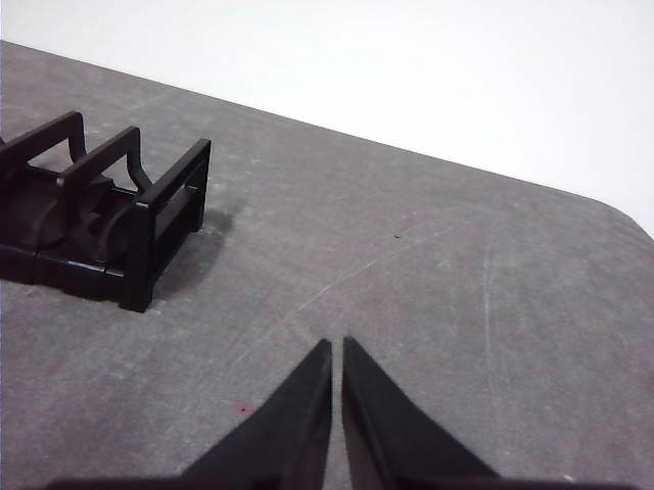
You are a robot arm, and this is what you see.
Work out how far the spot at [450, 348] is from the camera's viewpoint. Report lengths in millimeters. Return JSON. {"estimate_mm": 339}
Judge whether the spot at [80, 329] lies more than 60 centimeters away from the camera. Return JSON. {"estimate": false}
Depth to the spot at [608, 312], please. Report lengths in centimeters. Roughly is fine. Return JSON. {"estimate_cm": 44}
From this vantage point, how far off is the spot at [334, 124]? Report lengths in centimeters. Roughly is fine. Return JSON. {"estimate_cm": 71}
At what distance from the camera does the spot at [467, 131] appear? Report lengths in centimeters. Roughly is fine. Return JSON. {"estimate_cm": 69}
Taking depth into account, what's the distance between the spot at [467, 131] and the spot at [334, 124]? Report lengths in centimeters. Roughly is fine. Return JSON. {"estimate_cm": 20}
